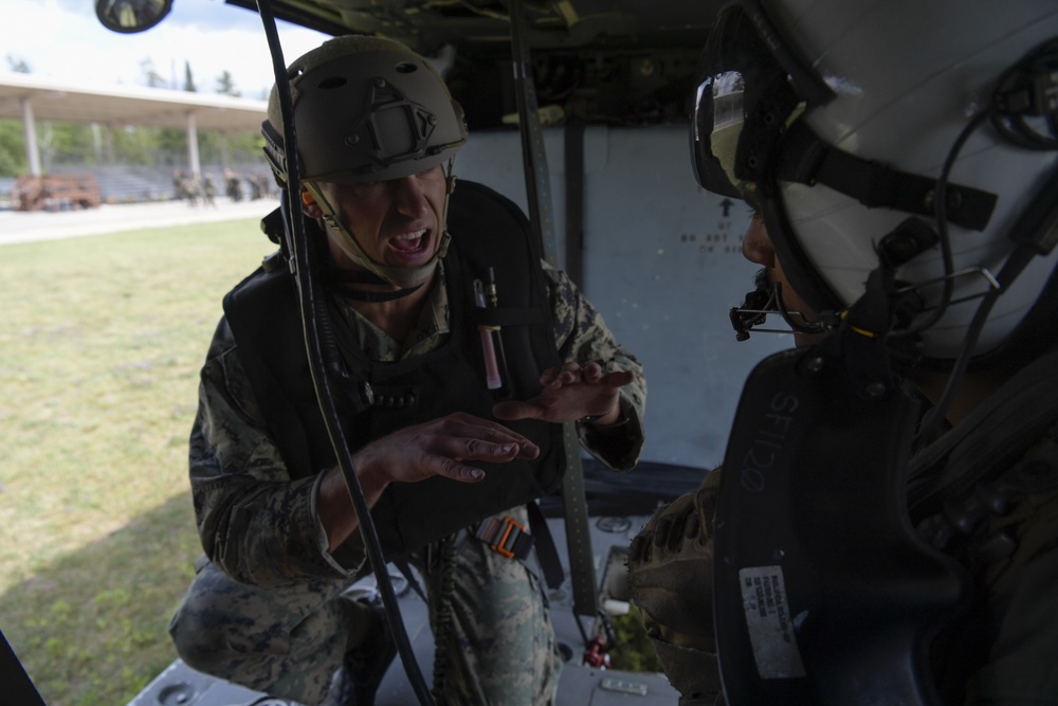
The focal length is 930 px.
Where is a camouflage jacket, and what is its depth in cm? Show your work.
Position in the image: (285, 504)
Opposite edges: (196, 504), (612, 336)
Size in the image = sqrt((612 - 196)^2 + (504 - 336)^2) = 449 px
Real size: about 55.3 cm
Depth = focal length * real size / size in the image = 930 * 55.3 / 449 = 114.5 cm
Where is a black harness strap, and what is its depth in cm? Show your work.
Position in the image: (875, 180)
Opposite edges: (782, 150), (989, 216)
Size in the image = sqrt((989 - 782)^2 + (216 - 150)^2) = 217 px
Real size: about 14.5 cm
Depth = focal length * real size / size in the image = 930 * 14.5 / 217 = 62.1 cm
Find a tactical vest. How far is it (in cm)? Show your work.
Position in the image: (415, 375)
Opposite edges: (269, 429), (551, 324)
Size in the image = sqrt((551 - 269)^2 + (429 - 324)^2) = 301 px
Real size: about 39.5 cm
Depth = focal length * real size / size in the image = 930 * 39.5 / 301 = 122.0 cm
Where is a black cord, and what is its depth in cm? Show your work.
Position in the image: (944, 221)
Opposite edges: (925, 329), (973, 115)
Size in the image = sqrt((973 - 925)^2 + (329 - 115)^2) = 219 px
Real size: about 14.0 cm
Depth = focal length * real size / size in the image = 930 * 14.0 / 219 = 59.5 cm
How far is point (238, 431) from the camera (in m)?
1.153
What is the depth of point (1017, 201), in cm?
60.0
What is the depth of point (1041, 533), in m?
0.598
